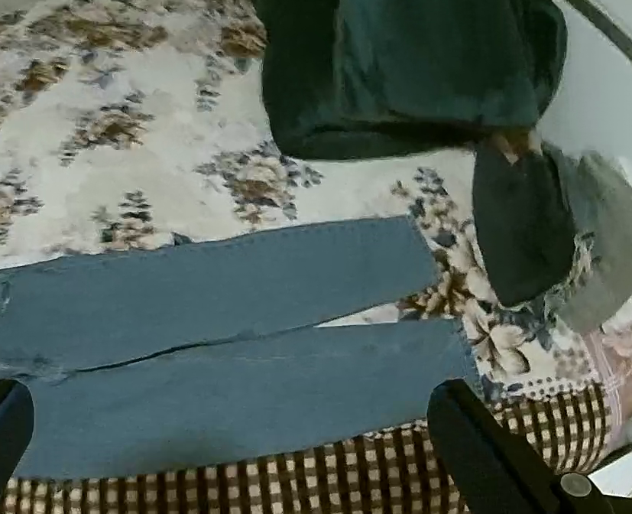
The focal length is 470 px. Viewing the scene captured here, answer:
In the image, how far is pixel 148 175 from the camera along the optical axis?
2.928 feet

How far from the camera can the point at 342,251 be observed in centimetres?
82.1

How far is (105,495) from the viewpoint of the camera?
1.828 ft

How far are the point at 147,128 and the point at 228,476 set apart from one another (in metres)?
0.744

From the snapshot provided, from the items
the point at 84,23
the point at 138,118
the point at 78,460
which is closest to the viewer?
the point at 78,460

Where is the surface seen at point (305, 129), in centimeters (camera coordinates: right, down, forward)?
(-1.7, -24.4, 88.5)

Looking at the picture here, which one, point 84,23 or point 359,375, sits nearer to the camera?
point 359,375

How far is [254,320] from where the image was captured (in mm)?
736

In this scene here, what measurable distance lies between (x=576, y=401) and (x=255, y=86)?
94.5 cm

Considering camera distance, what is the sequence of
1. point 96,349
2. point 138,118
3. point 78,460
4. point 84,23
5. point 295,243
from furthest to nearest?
1. point 84,23
2. point 138,118
3. point 295,243
4. point 96,349
5. point 78,460

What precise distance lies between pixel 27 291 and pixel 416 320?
680 millimetres

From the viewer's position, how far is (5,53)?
114.6 centimetres

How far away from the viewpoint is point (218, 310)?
29.15 inches

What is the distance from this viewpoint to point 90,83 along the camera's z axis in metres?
1.047

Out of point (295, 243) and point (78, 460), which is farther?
point (295, 243)

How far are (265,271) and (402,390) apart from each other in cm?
29.9

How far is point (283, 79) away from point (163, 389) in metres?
0.638

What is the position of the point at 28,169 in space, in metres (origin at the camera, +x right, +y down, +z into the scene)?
(-0.628, -0.195, 0.885)

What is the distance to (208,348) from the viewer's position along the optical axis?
27.71 inches

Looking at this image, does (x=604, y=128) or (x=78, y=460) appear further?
(x=604, y=128)

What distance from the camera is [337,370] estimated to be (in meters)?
0.701

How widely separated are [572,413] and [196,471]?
60.7 centimetres

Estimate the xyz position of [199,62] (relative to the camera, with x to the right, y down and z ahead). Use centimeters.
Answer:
(-28.1, -49.3, 108.9)
